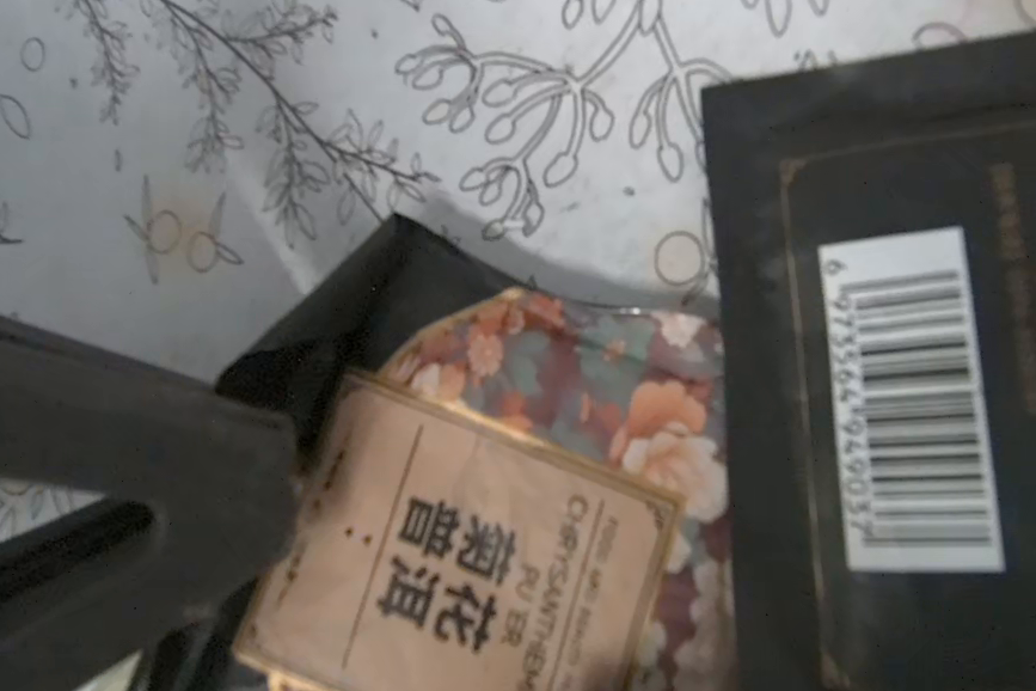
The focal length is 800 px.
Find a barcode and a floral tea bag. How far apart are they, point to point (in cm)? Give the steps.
Barcode: at (914, 405), depth ≈ 9.3 cm
Floral tea bag: at (508, 512), depth ≈ 10.2 cm
Offset across the image ≈ 5.0 cm
Depth offset = 10.2 - 9.3 = 0.9 cm
Straight-line distance = sqrt(offset across the image^2 + depth offset^2) = sqrt(5.0^2 + 0.9^2) = 5.1 cm
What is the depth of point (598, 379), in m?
0.103
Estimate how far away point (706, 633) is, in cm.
9.6
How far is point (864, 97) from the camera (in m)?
0.101
